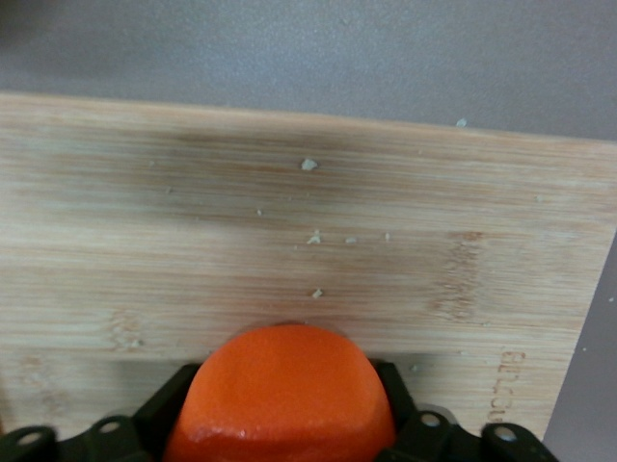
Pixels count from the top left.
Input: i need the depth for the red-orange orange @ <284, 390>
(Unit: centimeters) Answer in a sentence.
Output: The depth of the red-orange orange @ <284, 390> is 11cm.
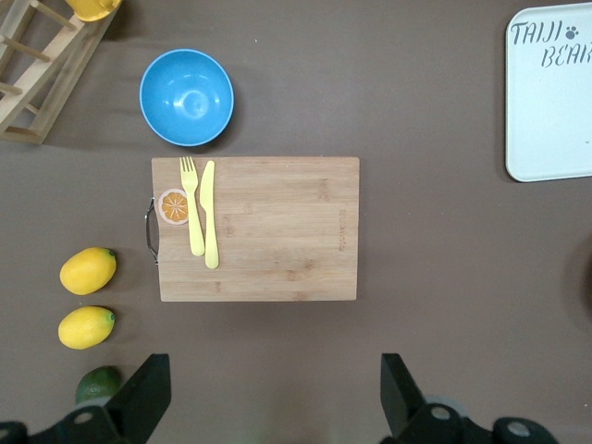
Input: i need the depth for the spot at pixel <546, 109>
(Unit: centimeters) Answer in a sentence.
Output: The depth of the spot at pixel <546, 109> is 57cm.
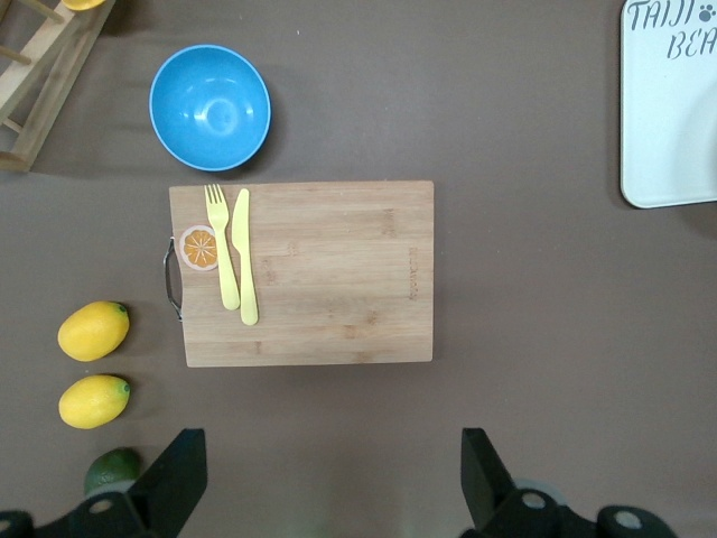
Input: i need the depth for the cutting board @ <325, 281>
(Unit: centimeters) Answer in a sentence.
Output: The depth of the cutting board @ <325, 281> is 56cm.
